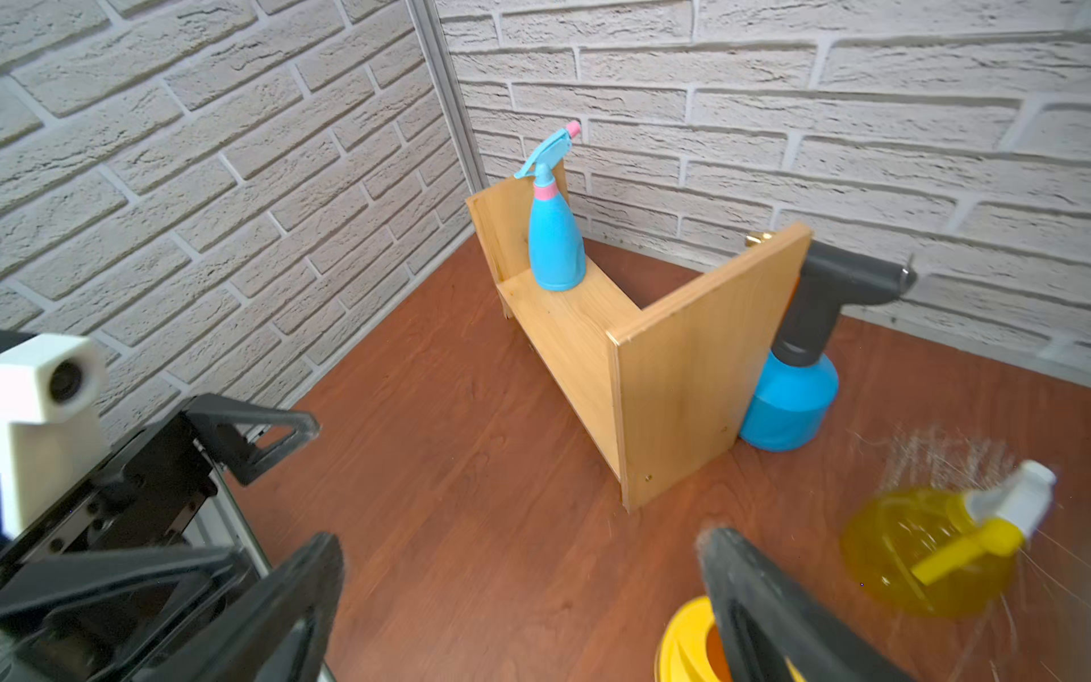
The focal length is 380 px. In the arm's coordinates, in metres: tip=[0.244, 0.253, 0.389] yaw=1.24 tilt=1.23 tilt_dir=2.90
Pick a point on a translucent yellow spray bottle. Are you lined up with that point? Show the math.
Translucent yellow spray bottle: pixel (933, 574)
Where the gripper would land, going straight down: (620, 676)
Gap right in the image ≈ 0.225 m
Gap up in the image ≈ 0.041 m
Image right, in the arm's axes = (cos(yaw), sin(yaw)) = (cos(1.24), sin(1.24)) = (0.325, 0.946)
Image up, in the arm's axes = (-sin(yaw), cos(yaw)) = (-0.946, 0.325)
Move = gap right · image right + gap up · image up = 0.225 · (0.325, 0.946) + 0.041 · (-0.946, 0.325) = (0.034, 0.226) m
Target = tip + move = (0.244, 0.253) + (0.034, 0.226) = (0.278, 0.479) m
Distance to move = √(0.034² + 0.226²) = 0.229 m
Lined up (within 0.02 m)? 0.229 ≥ 0.02, so no
